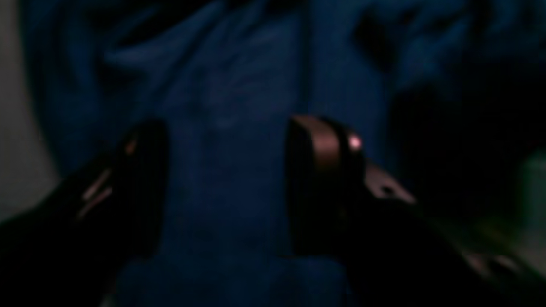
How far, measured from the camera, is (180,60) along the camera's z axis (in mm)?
210

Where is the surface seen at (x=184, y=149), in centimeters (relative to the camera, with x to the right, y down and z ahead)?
(-5.5, -0.2, 19.6)

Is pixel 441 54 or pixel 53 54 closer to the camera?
pixel 53 54

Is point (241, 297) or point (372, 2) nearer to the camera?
point (241, 297)

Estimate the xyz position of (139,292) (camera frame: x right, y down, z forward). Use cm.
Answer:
(-7.3, 7.6, 16.7)

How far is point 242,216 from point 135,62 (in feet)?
0.388

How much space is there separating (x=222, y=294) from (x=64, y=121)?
0.449 ft

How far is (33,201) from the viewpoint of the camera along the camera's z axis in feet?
0.544

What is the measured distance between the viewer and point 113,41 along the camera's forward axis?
0.201 meters

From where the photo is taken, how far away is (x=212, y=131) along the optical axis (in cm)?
20.4

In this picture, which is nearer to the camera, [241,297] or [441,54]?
[241,297]

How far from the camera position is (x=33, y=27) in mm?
193

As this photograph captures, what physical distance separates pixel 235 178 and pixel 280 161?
0.103 feet

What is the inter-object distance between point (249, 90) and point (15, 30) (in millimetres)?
153

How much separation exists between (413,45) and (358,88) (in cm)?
6.1

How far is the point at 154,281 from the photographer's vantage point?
6.73 inches

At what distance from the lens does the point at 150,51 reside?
8.09 inches

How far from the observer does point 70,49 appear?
0.194 metres

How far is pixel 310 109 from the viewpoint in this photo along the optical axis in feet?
0.736

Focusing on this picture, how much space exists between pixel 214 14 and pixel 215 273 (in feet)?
0.554

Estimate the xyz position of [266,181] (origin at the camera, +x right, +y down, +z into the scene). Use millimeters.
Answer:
(-4, 18, 204)
